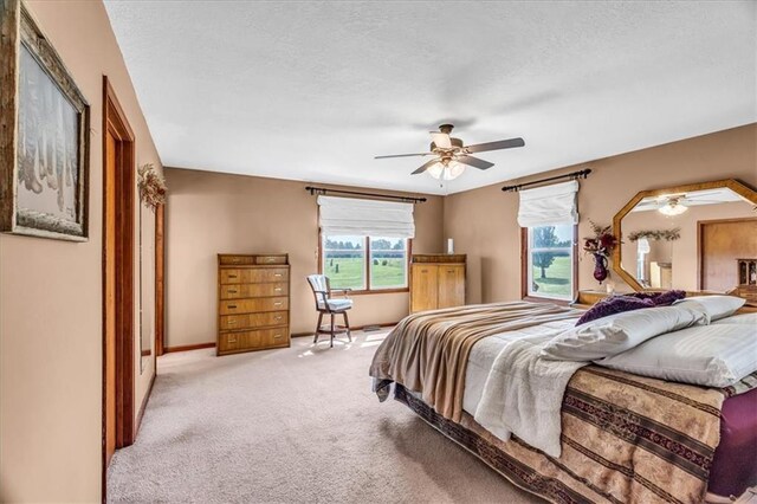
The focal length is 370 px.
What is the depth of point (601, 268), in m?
4.180
